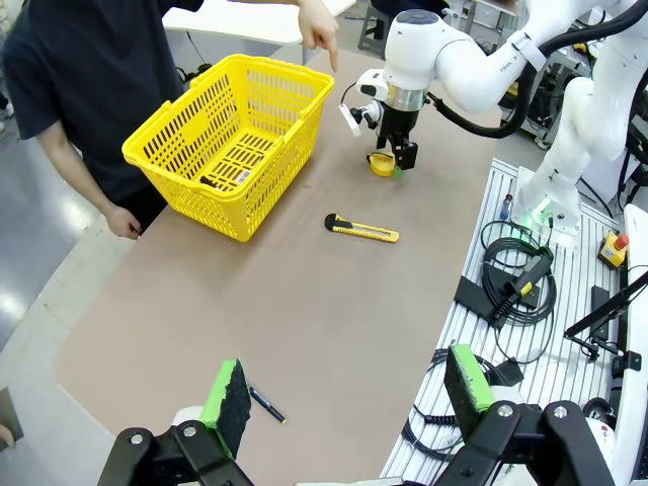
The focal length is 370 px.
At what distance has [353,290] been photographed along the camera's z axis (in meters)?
0.641

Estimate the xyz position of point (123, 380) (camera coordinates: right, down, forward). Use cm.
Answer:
(-34.1, 22.8, 53.5)

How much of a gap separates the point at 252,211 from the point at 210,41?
238.4 cm

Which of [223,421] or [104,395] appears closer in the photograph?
[223,421]

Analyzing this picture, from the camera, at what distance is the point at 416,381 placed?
55.7 cm

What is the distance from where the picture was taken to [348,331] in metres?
0.600

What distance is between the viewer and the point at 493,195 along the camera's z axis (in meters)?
0.961

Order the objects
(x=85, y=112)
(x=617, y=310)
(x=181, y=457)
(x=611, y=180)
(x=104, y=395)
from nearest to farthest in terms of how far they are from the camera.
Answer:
(x=181, y=457), (x=104, y=395), (x=617, y=310), (x=85, y=112), (x=611, y=180)

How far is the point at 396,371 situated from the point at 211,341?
1.017 feet

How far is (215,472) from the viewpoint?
77mm

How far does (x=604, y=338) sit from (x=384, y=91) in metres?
0.800

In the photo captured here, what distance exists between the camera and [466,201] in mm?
755

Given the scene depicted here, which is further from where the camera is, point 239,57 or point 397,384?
point 239,57

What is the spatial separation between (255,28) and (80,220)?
1418 mm

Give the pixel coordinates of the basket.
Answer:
(238, 174)

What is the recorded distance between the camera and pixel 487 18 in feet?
9.839

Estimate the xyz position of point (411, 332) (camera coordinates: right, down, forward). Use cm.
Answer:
(15.2, 14.6, 60.2)

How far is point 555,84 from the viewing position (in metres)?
2.054
